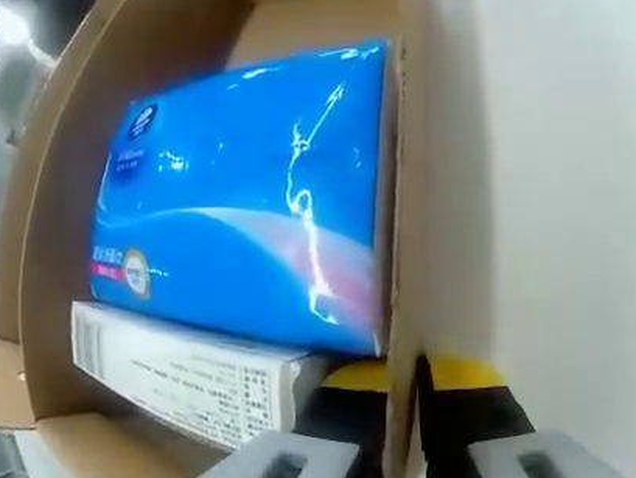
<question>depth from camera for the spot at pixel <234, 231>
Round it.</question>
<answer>9 cm</answer>
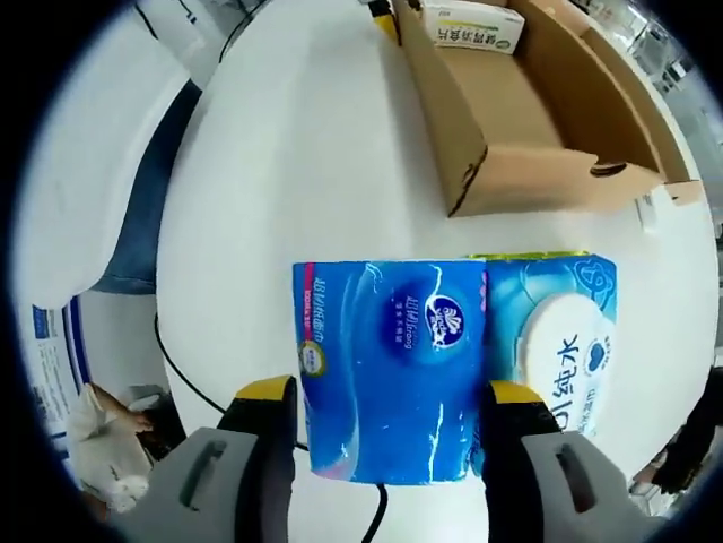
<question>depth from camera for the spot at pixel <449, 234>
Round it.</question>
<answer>16 cm</answer>
